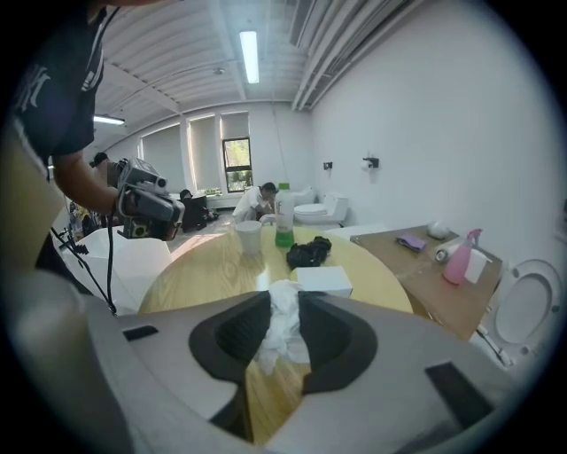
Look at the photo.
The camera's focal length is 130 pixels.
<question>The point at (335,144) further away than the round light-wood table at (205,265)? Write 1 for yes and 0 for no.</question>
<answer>1</answer>
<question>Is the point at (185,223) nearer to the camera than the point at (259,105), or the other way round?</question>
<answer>the point at (185,223)</answer>
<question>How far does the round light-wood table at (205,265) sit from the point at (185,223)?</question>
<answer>2.48 m</answer>
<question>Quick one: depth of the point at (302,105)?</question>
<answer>2.39 m</answer>
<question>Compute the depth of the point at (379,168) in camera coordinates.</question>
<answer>1.17 m</answer>
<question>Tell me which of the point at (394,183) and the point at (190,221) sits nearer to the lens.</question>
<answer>the point at (394,183)</answer>
